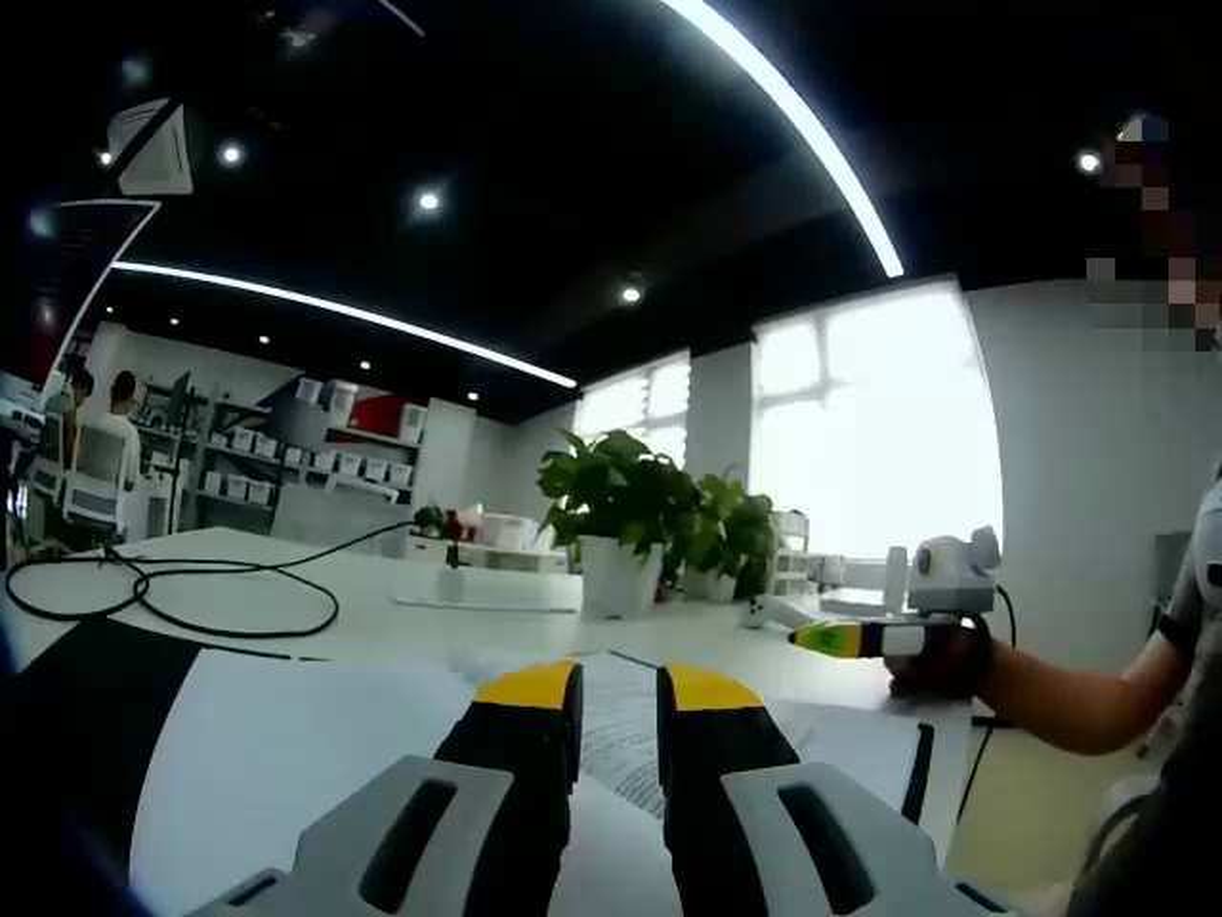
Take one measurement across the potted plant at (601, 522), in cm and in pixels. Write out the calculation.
True size ≈ 25.2 cm
Edge pixels: (544, 494), (666, 554)
Size in the image = √((666 - 544)² + (554 - 494)²) = 136 px
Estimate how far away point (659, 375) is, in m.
3.72
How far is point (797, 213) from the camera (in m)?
1.86
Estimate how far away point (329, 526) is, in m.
1.06
